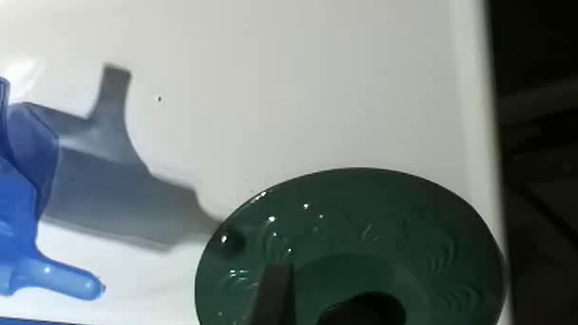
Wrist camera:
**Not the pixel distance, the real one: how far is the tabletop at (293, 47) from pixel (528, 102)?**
1.122 m

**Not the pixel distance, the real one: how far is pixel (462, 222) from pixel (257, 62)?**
0.196 m

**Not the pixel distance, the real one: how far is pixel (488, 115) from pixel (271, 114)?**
0.151 m

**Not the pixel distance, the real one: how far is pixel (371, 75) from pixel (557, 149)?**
1.169 m

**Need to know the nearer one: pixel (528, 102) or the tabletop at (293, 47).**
The tabletop at (293, 47)

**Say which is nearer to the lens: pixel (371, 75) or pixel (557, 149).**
Pixel (371, 75)

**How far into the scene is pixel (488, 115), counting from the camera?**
0.482 m

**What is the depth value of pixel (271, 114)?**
0.480 m

